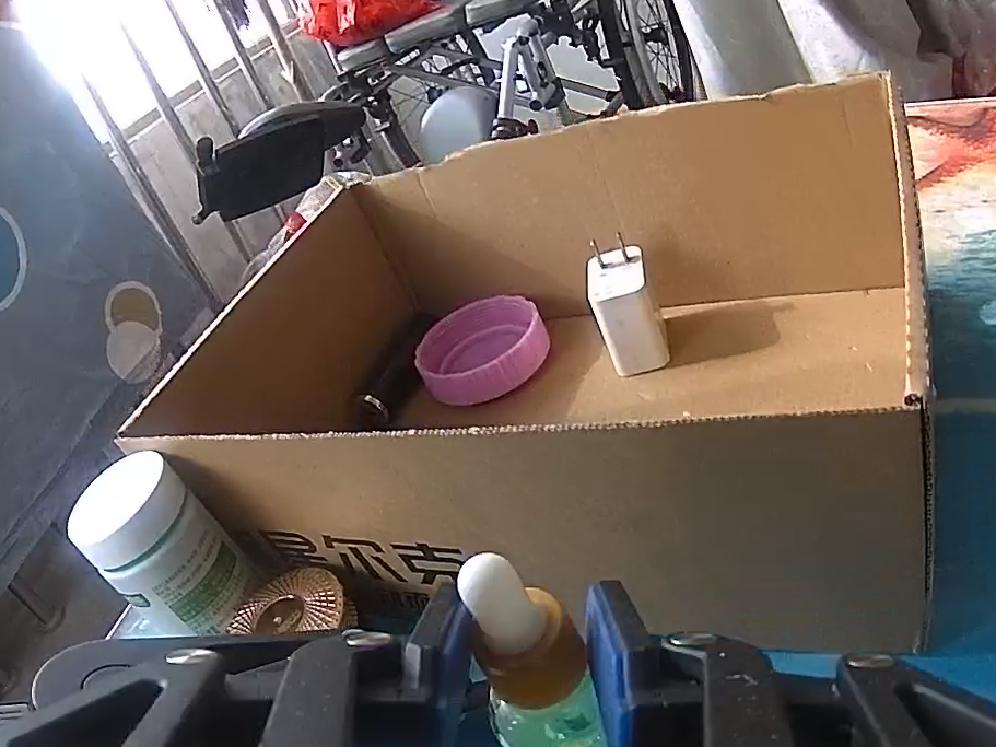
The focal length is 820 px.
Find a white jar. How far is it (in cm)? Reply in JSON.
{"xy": [153, 540], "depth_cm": 29.6}
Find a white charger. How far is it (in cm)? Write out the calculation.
Position in the image: (625, 305)
Endpoints: (607, 250), (642, 373)
Size in the image = √((642 - 607)² + (373 - 250)²) = 128 px
True size ≈ 6.5 cm
Distance = focal length · true size / size in the image = 820 · 6.5 / 128 = 41.6 cm
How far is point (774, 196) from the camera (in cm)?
38.1
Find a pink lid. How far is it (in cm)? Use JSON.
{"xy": [481, 349], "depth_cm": 47.2}
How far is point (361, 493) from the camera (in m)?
0.283
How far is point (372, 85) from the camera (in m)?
1.581
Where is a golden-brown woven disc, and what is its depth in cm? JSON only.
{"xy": [292, 600], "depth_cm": 31.6}
